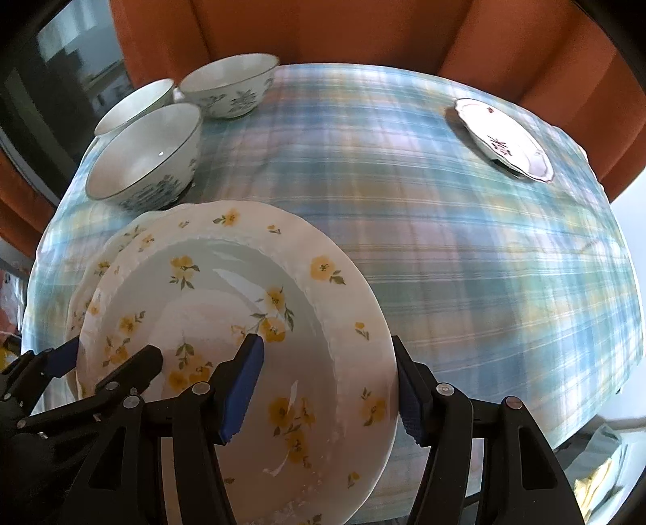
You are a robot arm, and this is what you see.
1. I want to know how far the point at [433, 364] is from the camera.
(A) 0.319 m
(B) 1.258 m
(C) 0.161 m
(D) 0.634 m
C
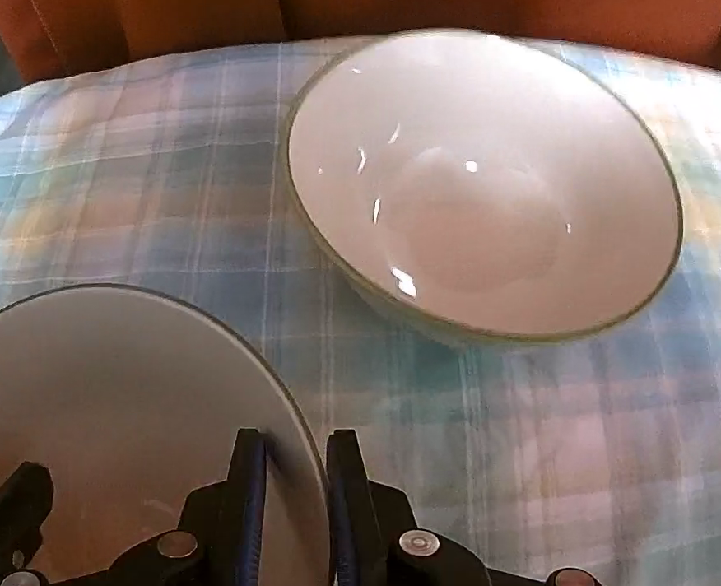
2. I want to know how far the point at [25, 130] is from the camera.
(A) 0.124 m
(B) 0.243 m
B
